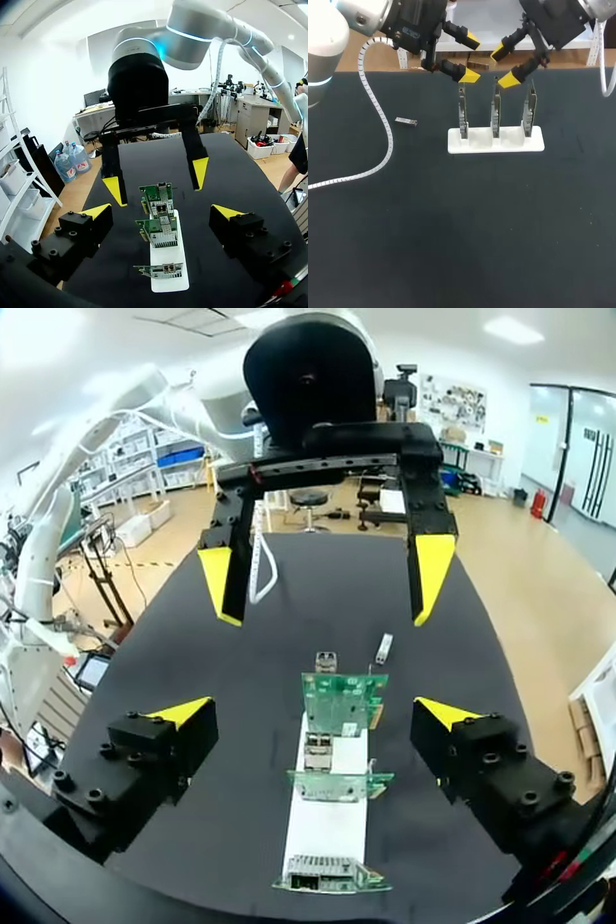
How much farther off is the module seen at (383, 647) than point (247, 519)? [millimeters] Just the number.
241

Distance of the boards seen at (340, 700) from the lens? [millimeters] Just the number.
218

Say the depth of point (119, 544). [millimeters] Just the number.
2509

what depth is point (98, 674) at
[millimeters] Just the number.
854

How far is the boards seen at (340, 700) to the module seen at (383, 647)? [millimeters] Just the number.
189

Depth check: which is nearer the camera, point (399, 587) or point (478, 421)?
point (399, 587)

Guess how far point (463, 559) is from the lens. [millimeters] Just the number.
1921

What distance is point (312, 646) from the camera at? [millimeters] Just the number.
410

